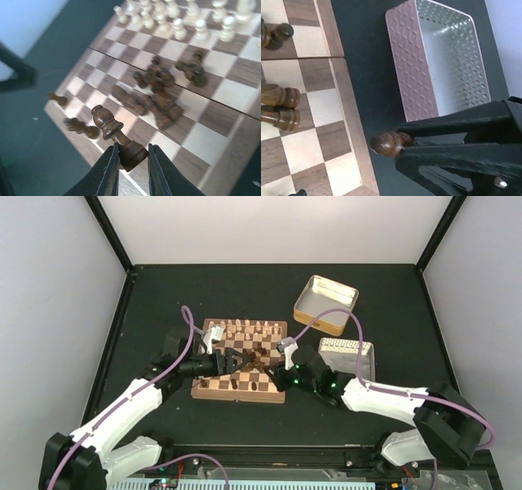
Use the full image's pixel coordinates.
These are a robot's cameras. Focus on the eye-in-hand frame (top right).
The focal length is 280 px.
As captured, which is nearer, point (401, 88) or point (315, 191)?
point (315, 191)

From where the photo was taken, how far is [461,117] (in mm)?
188

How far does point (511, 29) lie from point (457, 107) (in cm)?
35.5

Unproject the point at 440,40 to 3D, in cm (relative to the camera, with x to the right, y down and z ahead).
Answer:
(8.5, -9.7, 48.2)

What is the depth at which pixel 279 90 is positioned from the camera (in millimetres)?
205

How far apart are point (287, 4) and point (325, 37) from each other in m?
0.041

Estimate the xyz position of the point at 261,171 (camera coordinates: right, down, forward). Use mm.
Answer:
(-90, 51, 200)

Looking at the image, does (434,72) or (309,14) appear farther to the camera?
(434,72)

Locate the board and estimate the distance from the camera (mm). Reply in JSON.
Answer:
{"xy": [348, 129], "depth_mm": 264}

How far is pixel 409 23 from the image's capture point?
0.354 meters

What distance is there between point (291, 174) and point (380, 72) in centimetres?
17.5

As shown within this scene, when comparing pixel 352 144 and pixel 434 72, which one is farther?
pixel 434 72

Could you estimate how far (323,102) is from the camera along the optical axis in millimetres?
250

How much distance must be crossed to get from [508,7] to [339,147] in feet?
2.072

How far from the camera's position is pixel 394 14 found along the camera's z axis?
1.211 feet

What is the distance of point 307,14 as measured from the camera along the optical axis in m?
0.256

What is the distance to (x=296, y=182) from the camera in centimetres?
21.6

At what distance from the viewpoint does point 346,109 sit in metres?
0.267
